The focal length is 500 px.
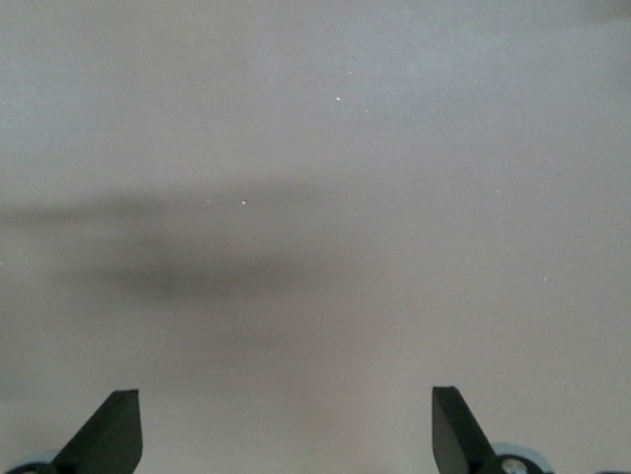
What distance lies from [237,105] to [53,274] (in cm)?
34.2

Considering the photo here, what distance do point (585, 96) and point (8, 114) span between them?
0.707 metres

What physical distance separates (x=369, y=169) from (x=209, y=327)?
0.983ft

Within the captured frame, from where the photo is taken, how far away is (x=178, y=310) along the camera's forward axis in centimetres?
67.0

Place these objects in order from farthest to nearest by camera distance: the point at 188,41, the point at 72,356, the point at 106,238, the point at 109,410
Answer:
1. the point at 72,356
2. the point at 106,238
3. the point at 188,41
4. the point at 109,410

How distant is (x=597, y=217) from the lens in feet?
1.969

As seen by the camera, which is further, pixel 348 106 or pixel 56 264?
pixel 56 264

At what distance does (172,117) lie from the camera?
60.7 centimetres

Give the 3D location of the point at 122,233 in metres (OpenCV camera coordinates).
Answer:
(-0.253, -0.005, 0.649)

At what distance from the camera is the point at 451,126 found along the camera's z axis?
586 millimetres

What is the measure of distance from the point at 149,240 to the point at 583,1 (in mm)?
594

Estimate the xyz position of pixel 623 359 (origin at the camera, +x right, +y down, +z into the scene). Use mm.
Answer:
(401, 159, 643)

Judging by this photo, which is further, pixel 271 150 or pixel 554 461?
pixel 554 461

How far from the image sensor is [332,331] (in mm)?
662

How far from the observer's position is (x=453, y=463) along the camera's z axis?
13.0cm

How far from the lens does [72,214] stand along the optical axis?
0.647 m

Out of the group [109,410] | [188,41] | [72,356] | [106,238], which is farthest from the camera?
[72,356]

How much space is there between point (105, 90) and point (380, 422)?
1.854ft

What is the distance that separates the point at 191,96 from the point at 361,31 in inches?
8.61

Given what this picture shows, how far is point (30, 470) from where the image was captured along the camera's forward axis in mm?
107

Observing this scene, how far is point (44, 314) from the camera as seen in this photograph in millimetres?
686

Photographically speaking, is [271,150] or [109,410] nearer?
[109,410]

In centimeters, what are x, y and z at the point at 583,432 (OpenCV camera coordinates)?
(36.2, 26.4, 67.3)
